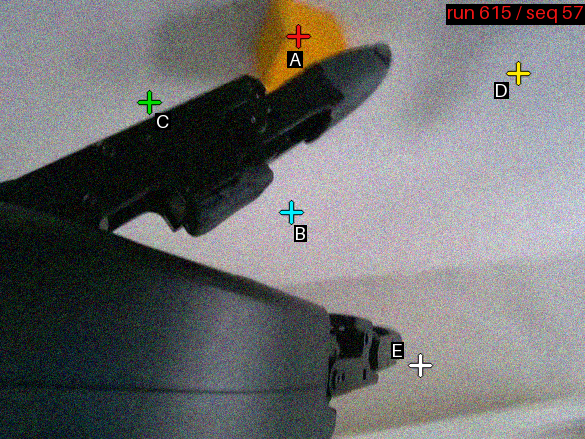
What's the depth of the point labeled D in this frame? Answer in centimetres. 28.7 cm
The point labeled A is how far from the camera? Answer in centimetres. 20.7 cm
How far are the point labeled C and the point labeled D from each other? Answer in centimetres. 29.2 cm
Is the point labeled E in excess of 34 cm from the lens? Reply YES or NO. YES
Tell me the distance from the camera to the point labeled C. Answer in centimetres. 27.2 cm
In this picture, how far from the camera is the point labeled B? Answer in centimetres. 42.8 cm
